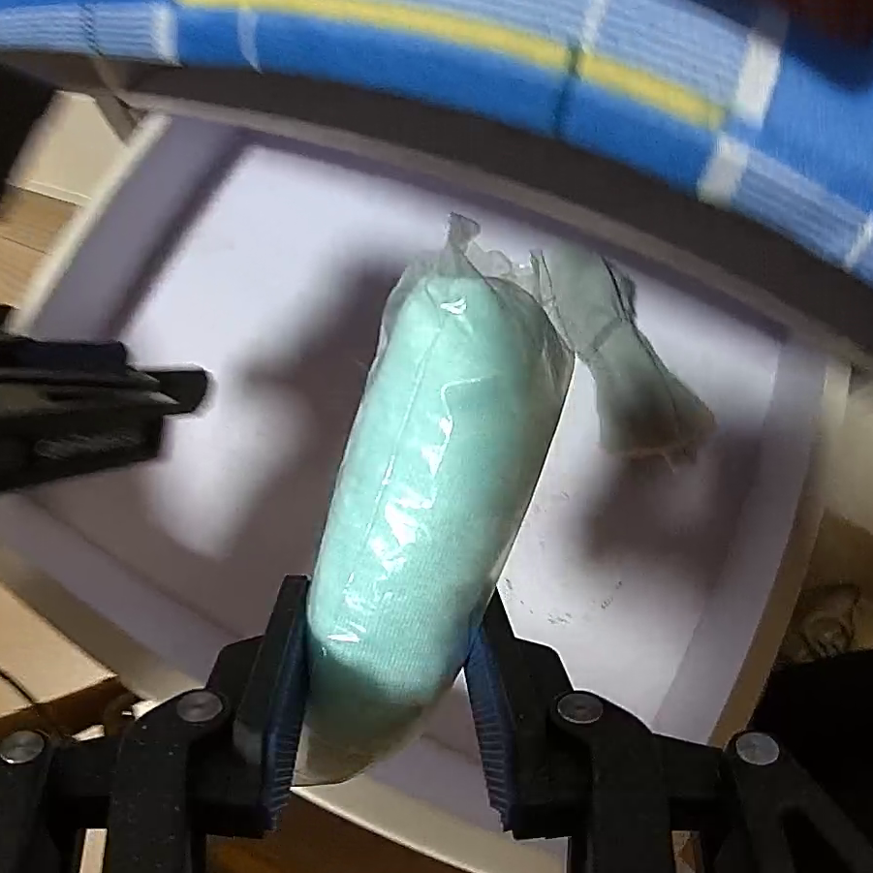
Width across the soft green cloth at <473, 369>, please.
about 3.0cm
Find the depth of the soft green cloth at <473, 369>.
about 8.5cm
